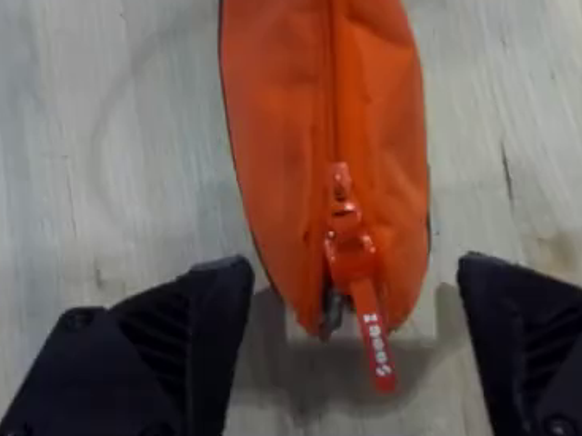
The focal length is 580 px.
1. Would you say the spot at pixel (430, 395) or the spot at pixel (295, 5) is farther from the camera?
the spot at pixel (430, 395)
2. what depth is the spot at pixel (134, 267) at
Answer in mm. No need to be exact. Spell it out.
two hundred ninety-three millimetres
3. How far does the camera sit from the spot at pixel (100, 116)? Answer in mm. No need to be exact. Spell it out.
three hundred four millimetres
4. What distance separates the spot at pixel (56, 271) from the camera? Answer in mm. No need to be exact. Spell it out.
two hundred ninety-five millimetres
